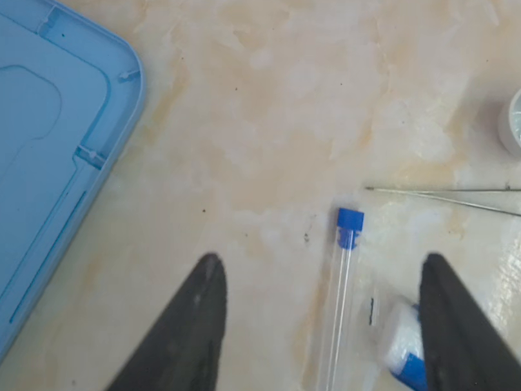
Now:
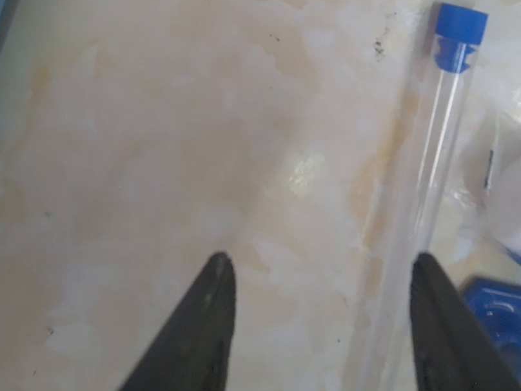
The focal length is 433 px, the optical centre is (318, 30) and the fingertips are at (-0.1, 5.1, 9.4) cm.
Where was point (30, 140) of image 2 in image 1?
[74, 318]
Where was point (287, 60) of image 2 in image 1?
[252, 248]
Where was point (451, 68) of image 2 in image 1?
[346, 246]
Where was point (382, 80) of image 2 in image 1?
[309, 259]
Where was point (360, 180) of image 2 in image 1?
[298, 334]
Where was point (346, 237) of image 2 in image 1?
[290, 381]
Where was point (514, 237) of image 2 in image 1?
[386, 353]
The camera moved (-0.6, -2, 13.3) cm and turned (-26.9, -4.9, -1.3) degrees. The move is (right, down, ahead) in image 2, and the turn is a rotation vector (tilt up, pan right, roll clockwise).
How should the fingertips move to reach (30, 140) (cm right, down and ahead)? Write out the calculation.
In image 1: (74, 318)
Lens distortion: small
Corrected for the turn = (74, 318) rotated by (26.9, 4.9, 1.3) degrees = (151, 72)
Shift in x = 151 - 30 = 121 px
Pixels from centre = 151 - 318 = -167 px
Depth = (focal length · move right - pixels from centre · move ahead) / shift = (433 · (-0.6) - (-167) · 13.3) / 121 = (-259.8 - (-2221.1)) / 121 = 1961.3 / 121 = 16.2 cm
Right of the camera ≈ -10.8 cm
Down from the camera ≈ 3.8 cm
From the fingertips = (right, down, depth) - fingertips = (-10.8, 3.8, 16.2) - (-0.1, 5.1, 9.4) = (-10.7, -1.3, 6.8) cm
Between the fingers? no
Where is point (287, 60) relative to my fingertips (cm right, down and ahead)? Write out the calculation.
In image 1: (252, 248)
Lens distortion: small, but non-square pixels can throw off triangulation
Depth by eye ≈ 15.8 cm
Right of the camera = (x - centre x) · depth / focal length = (287 - 318) · 15.8 / 433 = -1.1 cm
Down from the camera = (y - centre y) · depth / focal length = (60 - 30) · 15.8 / 433 = 1.1 cm
From the fingertips = (right, down, depth) - fingertips = (-1.1, 1.1, 15.8) - (-0.1, 5.1, 9.4) = (-1.0, -4.0, 6.4) cm
Between the fingers? no
